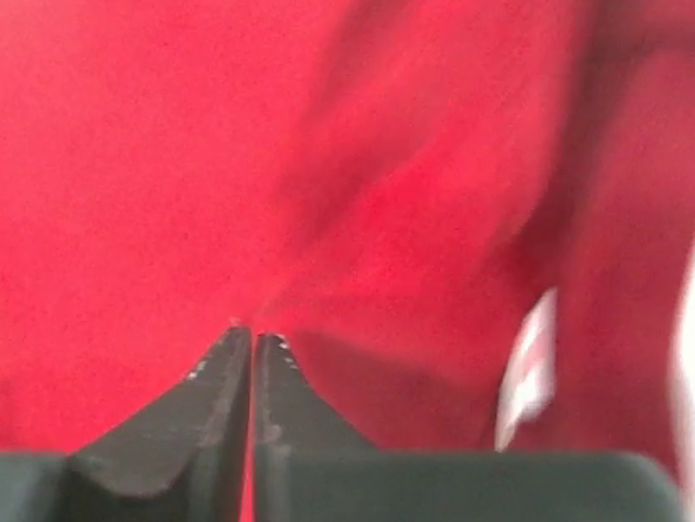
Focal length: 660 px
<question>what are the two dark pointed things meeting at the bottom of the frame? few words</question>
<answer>the gripper's fingers</answer>
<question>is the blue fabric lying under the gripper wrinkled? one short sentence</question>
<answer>The fabric is red, not blue, and it does have some wrinkles.</answer>
<question>The spot at pixel (646,65) or the cloth at (161,151): which one is nearer the camera?</question>
<answer>the spot at pixel (646,65)</answer>
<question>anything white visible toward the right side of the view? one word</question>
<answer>Yes</answer>
